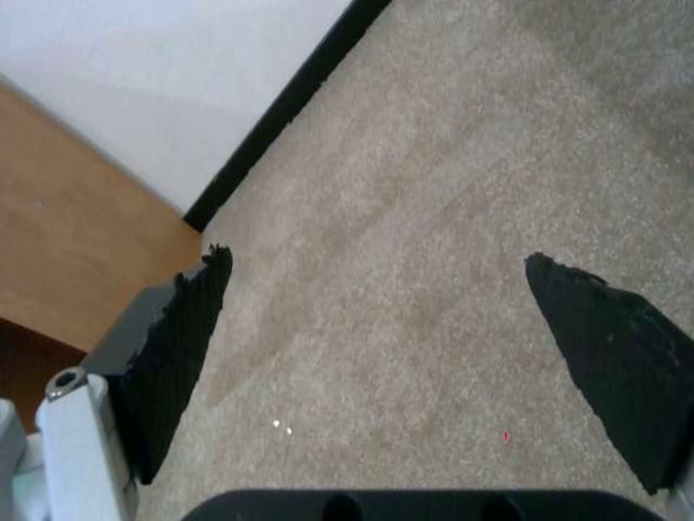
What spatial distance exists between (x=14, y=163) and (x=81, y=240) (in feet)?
0.423

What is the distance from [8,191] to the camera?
55.2cm

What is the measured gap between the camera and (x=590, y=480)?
229 mm

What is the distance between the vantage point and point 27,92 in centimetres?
63.5

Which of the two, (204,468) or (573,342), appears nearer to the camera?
(573,342)

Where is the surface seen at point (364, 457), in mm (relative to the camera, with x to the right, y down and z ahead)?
(16, 144, 345)

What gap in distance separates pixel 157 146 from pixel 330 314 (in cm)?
53.4

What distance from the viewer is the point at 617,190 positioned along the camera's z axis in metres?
0.284

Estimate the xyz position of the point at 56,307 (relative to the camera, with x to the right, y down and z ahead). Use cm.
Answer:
(-45.3, 5.3, 54.1)

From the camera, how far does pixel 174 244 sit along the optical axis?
0.784m

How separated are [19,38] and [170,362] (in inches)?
30.48

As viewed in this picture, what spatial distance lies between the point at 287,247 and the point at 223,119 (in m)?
0.305

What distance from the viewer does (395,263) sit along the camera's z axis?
1.354ft

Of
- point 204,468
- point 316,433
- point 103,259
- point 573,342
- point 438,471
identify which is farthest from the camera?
point 103,259

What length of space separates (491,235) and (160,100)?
0.656 metres

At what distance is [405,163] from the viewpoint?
46.6cm

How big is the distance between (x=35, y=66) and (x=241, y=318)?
1.630 ft

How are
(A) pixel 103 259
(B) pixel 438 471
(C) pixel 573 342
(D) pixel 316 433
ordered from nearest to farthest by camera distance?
1. (C) pixel 573 342
2. (B) pixel 438 471
3. (D) pixel 316 433
4. (A) pixel 103 259

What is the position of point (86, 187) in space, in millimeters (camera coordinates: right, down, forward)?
(-499, -106, 665)

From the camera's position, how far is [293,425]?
0.424 meters

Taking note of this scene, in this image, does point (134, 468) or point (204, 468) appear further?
point (204, 468)

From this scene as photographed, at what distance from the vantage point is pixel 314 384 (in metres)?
0.427

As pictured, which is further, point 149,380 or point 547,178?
point 547,178
